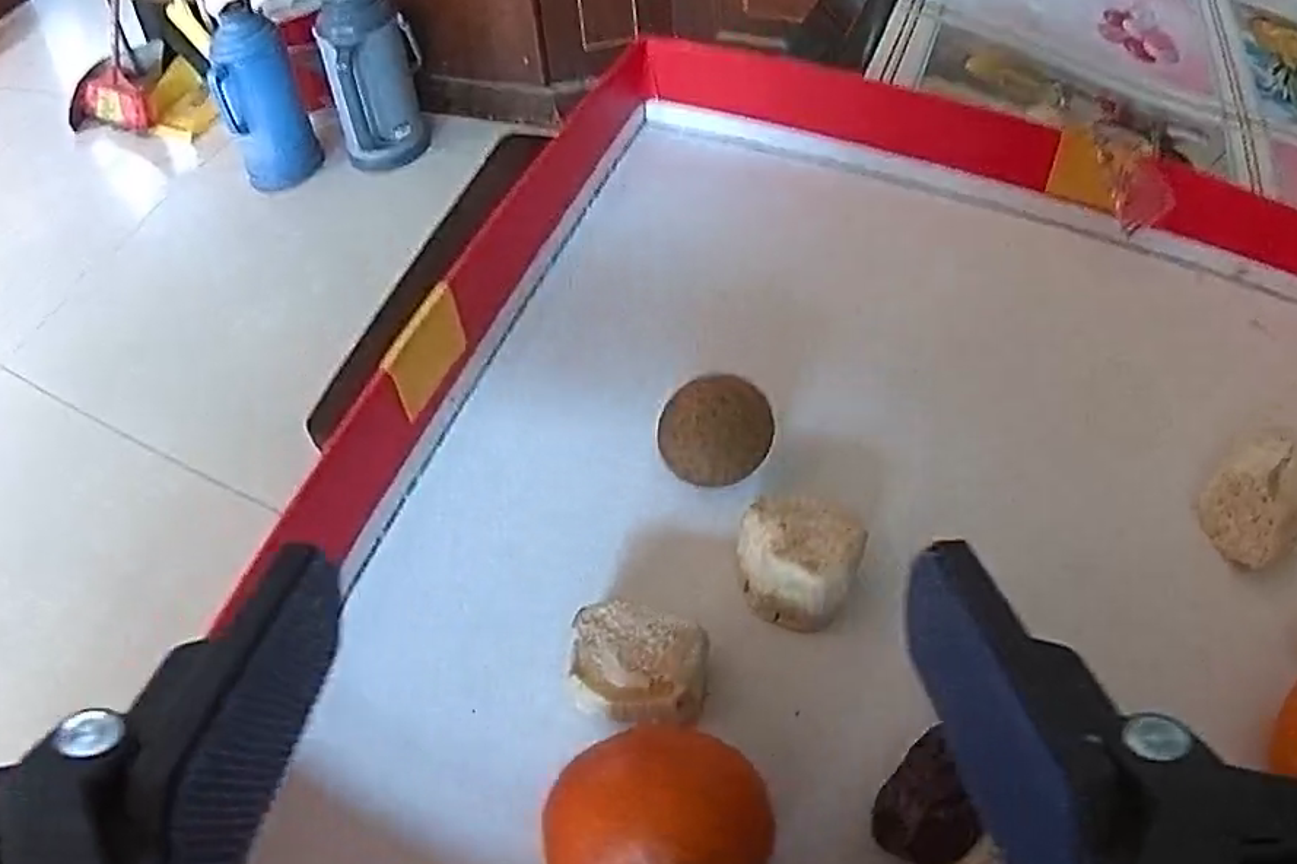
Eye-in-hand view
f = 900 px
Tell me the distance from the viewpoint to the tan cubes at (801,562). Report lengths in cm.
About 14.9 centimeters from the camera.

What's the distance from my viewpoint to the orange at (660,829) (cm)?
Roughly 10.6 centimeters.

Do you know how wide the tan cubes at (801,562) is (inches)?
I'd estimate 0.9 inches.

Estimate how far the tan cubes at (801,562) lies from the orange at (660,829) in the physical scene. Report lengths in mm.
Around 57 millimeters, point to point.

